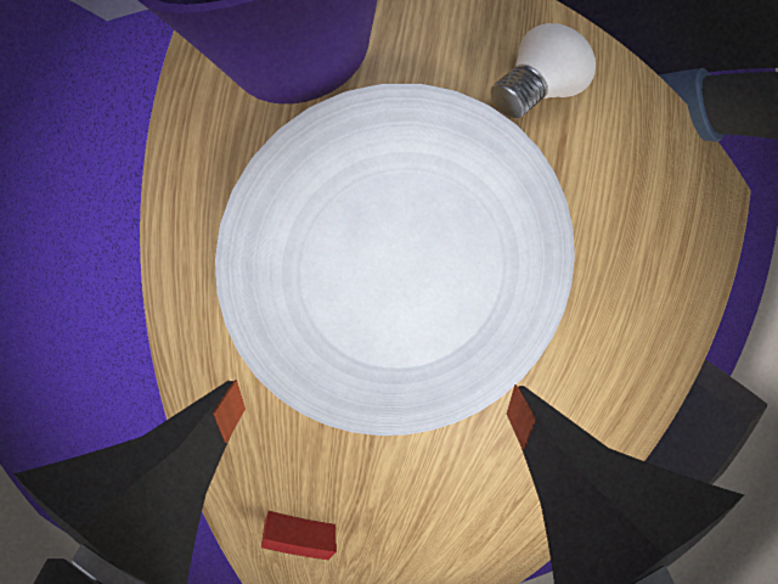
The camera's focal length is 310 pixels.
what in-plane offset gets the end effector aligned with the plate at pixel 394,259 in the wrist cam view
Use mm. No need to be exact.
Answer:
right by 8 and up by 18
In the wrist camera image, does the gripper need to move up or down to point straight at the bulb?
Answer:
up
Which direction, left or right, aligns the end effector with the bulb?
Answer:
right
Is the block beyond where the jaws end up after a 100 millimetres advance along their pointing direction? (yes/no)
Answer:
no
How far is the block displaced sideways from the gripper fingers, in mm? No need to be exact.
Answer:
left by 95
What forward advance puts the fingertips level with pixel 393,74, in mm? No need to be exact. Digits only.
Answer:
118
